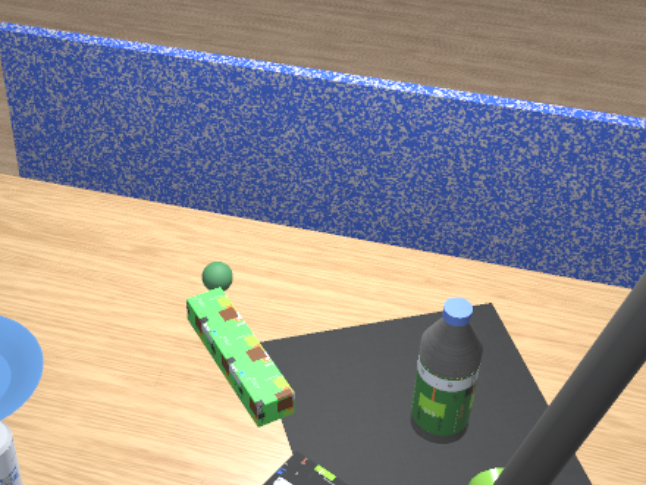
The bottle at (447, 375) has a depth from the camera of 1.26 m.
The ball at (218, 277) has a depth from the camera of 1.47 m.
The spot at (3, 463) has a depth from the camera of 1.14 m.
The spot at (28, 416) has a depth from the camera of 1.34 m.
